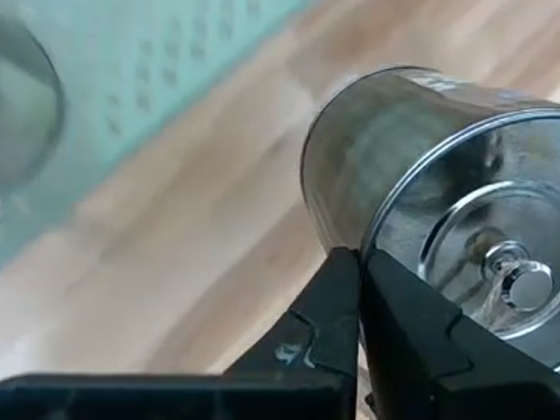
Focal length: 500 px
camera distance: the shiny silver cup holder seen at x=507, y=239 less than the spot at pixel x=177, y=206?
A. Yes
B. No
A
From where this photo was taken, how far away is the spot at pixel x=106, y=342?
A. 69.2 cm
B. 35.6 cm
B
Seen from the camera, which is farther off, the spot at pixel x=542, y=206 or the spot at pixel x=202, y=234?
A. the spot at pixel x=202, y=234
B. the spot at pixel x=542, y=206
A
